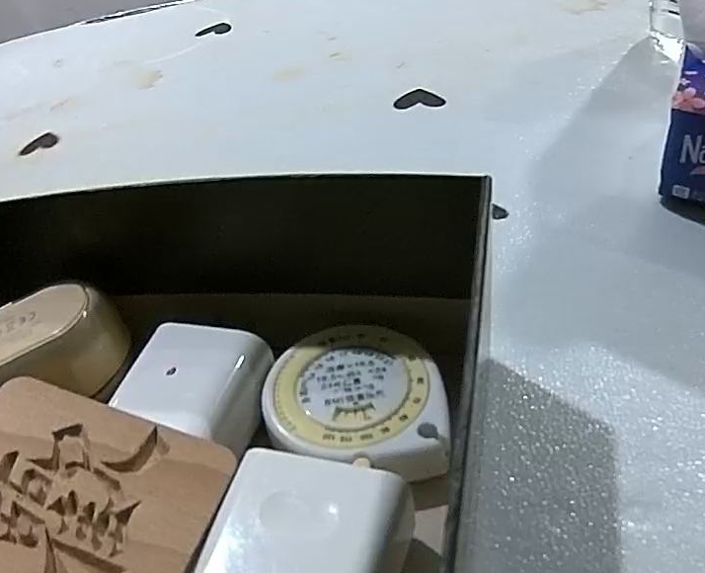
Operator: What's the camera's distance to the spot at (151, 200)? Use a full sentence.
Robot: From where the picture was taken, the spot at (151, 200) is about 8.7 inches away.
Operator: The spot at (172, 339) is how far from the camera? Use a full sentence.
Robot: Relative to the camera, the spot at (172, 339) sits at a depth of 8.7 inches.
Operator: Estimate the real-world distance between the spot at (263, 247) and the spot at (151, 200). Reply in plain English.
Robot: Straight-line distance, the spot at (263, 247) to the spot at (151, 200): 1.5 inches.
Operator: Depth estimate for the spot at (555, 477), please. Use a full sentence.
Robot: The camera sees the spot at (555, 477) at a depth of 7.7 inches.
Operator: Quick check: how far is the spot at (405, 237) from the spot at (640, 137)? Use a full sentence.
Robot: The estimated distance from the spot at (640, 137) to the spot at (405, 237) is 7.5 inches.
